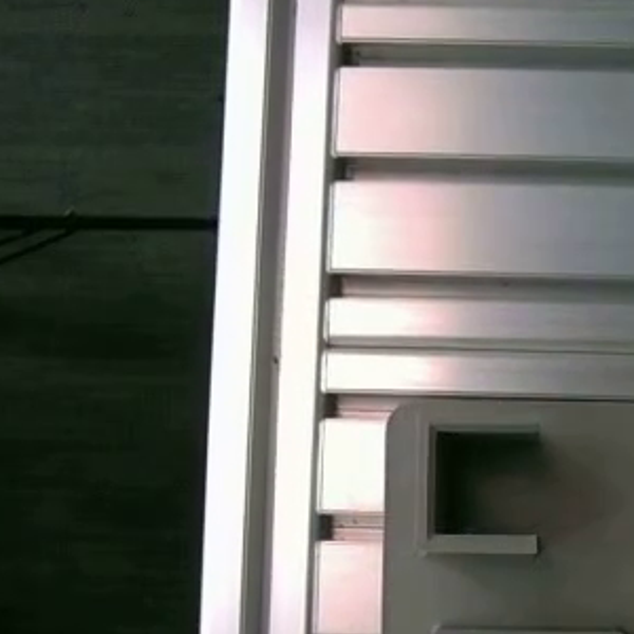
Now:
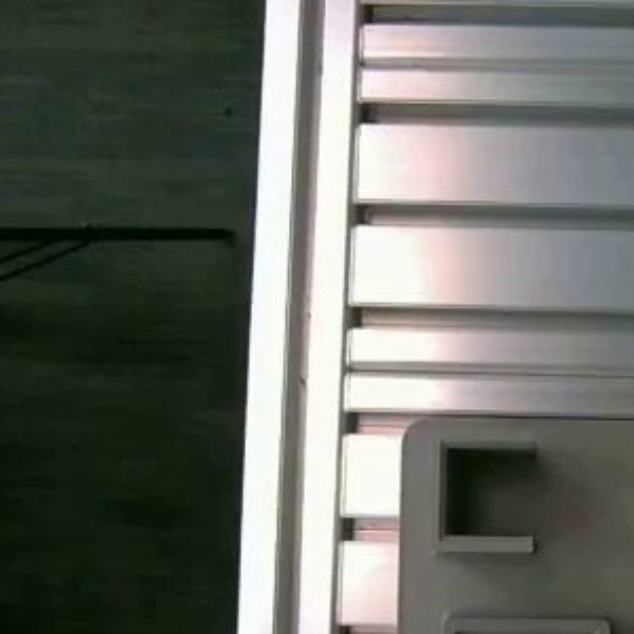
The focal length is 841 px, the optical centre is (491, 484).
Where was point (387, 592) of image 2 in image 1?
[370, 599]
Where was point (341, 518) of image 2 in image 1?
[317, 514]
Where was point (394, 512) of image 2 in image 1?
[377, 507]
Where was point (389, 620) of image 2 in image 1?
[372, 630]
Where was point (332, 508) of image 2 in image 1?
[308, 502]
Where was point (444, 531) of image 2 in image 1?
[434, 529]
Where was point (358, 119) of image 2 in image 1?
[337, 62]
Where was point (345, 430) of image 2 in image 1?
[322, 414]
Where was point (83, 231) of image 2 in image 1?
[67, 220]
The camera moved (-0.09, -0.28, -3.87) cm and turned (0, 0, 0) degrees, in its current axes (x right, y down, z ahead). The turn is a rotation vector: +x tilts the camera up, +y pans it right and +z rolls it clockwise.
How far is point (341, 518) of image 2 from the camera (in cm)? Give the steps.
Match in image 1: (317, 514)
Lens distortion: small
With the camera's turn undone = (317, 514) rotated by (0, 0, 0) degrees = (317, 514)
Shift in x = 317 - 341 = -24 px
Pixels from centre = 317 - 491 = -174 px
Depth = (focal length * move right - pixels from centre * move ahead) / shift = (841 * (-0.09) - (-174) * (-3.87)) / (-24) = (-75.69 - 673.38) / (-24) = -749.07 / (-24) = 31.2 cm
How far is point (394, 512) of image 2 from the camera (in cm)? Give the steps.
Match in image 1: (377, 507)
Lens distortion: small
With the camera's turn undone = (377, 507) rotated by (0, 0, 0) degrees = (377, 507)
Shift in x = 377 - 394 = -17 px
Pixels from centre = 377 - 491 = -114 px
Depth = (focal length * move right - pixels from centre * move ahead) / shift = (841 * (-0.09) - (-114) * (-3.87)) / (-17) = (-75.69 - 441.18) / (-17) = -516.87 / (-17) = 30.4 cm
